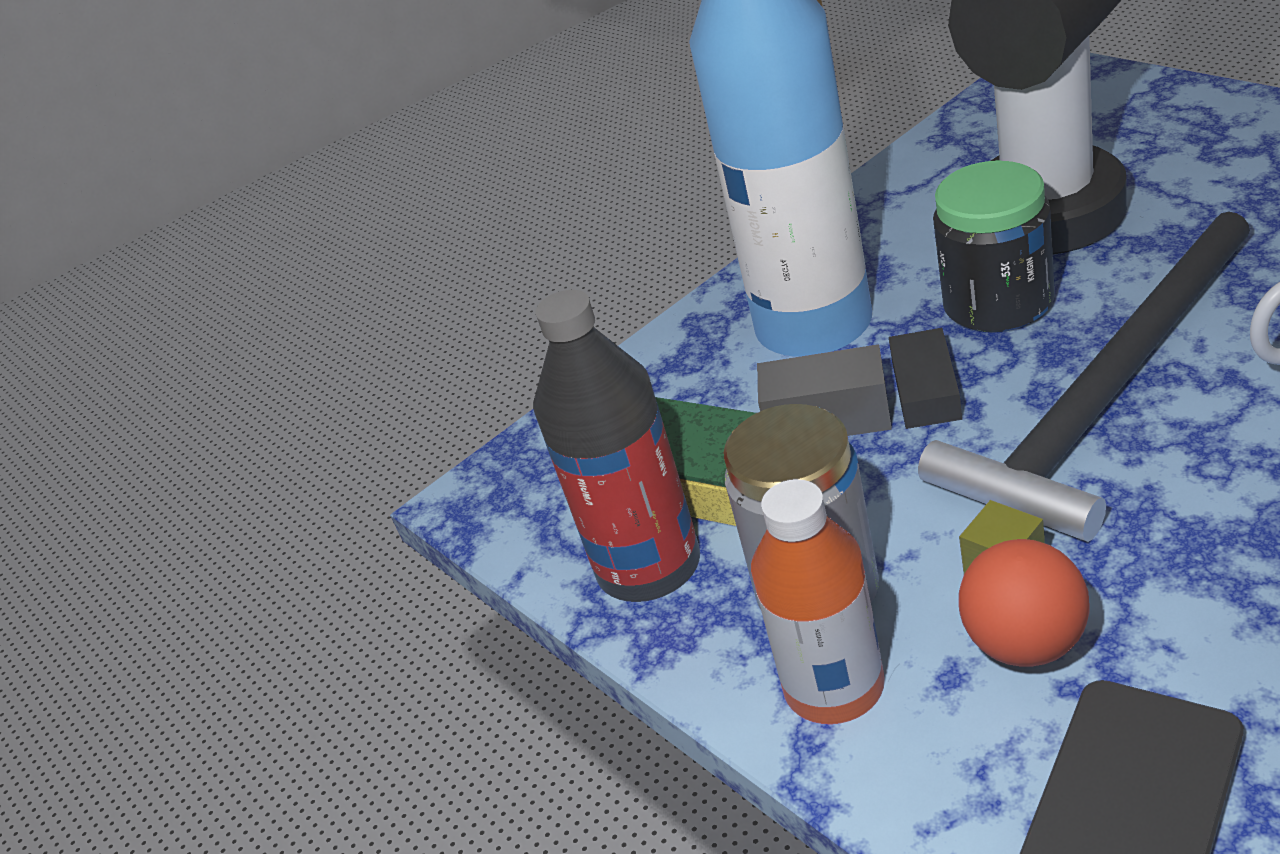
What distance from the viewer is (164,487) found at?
7.516 ft

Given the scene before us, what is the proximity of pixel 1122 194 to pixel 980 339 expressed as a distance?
0.545 feet

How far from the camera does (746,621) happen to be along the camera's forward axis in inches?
31.21

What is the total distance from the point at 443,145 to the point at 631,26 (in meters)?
0.61

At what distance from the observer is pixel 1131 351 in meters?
0.86

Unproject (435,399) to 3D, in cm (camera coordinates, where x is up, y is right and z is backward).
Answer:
(4.7, -34.9, -230.0)

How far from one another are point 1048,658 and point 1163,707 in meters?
0.06

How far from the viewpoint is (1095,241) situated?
98.8cm

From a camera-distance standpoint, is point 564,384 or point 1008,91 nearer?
point 564,384

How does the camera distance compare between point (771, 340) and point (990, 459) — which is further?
point (771, 340)

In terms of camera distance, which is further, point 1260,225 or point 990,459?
point 1260,225

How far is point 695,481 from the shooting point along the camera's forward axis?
843mm

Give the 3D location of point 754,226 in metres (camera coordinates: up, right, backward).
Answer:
(0.136, 0.077, -0.912)

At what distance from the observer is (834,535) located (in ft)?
2.18

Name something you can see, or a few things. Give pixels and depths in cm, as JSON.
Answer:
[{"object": "hammer", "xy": [1084, 402], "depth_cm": 83.2}]

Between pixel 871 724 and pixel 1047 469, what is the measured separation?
20.2 centimetres

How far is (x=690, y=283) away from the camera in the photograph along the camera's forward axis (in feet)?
7.83

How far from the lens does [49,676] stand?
199.2cm
